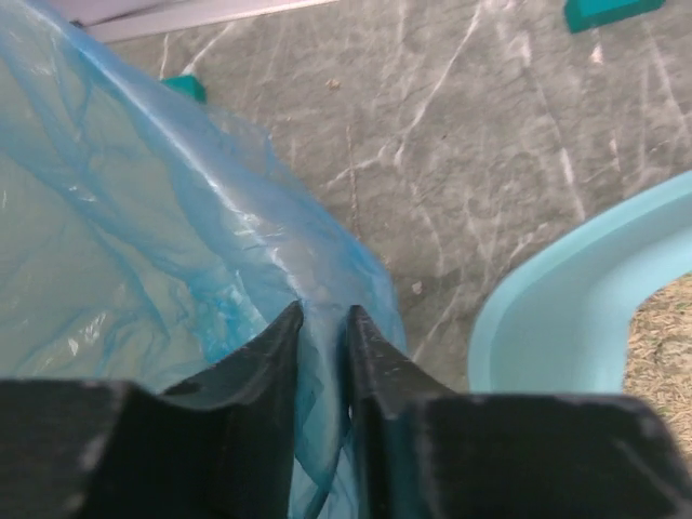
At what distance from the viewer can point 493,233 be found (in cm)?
36.0

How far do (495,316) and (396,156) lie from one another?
173mm

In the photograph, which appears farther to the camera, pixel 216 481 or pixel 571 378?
pixel 571 378

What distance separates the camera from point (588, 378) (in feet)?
0.599

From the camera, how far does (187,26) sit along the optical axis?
0.402m

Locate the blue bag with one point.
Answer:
(130, 216)

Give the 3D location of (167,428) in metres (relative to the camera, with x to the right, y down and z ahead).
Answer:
(-0.018, 0.017, 0.044)

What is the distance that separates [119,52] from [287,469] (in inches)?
17.77

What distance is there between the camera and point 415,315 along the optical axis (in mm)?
364

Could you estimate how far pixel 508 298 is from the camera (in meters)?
0.264

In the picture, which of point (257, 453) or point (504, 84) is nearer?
point (257, 453)

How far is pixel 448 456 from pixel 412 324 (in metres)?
0.340

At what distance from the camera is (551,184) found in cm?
35.7

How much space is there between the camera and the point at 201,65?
0.397 metres

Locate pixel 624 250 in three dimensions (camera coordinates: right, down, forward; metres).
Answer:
(0.147, -0.006, 0.220)

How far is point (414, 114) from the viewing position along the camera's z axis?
1.222 ft

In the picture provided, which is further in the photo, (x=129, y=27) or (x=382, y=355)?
(x=129, y=27)
